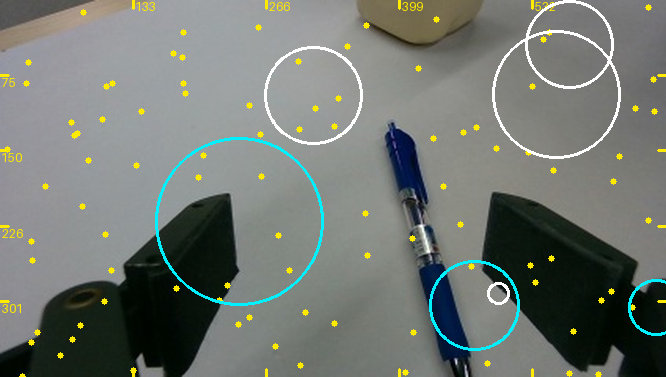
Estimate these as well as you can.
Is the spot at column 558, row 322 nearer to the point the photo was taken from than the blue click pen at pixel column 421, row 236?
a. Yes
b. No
a
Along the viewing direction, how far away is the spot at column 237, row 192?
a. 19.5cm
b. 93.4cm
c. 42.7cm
a
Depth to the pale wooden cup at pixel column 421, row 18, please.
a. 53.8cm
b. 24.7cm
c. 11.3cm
b
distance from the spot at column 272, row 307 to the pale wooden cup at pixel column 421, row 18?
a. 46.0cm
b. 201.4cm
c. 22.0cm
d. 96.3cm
c
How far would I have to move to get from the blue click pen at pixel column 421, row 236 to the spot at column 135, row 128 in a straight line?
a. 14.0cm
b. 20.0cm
b
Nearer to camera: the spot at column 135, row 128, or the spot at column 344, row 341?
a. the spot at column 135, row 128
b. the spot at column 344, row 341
b
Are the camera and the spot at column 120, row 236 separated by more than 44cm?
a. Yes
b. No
b
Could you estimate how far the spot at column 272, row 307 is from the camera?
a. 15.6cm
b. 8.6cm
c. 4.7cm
a
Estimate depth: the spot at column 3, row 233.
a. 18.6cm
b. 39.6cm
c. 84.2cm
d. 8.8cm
a
